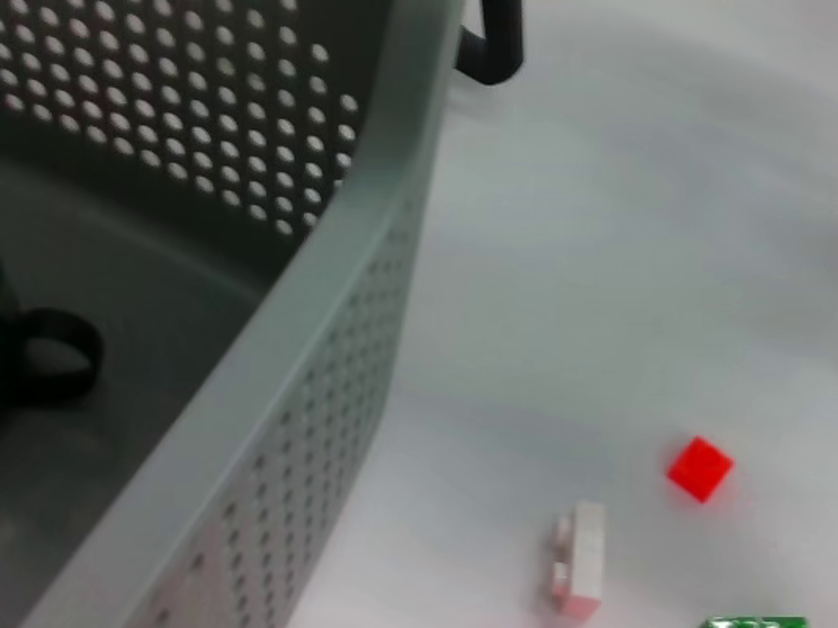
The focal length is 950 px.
which nearer the black handle seen at column 489, row 58 or the small red block seen at column 700, row 465 - the small red block
the small red block seen at column 700, row 465 span across - 0.6 inches
3D distance between the small red block seen at column 700, row 465 and the grey-green storage bin seen at column 221, row 121 - 7.4 inches
the grey-green storage bin depth estimate - 11.3 inches
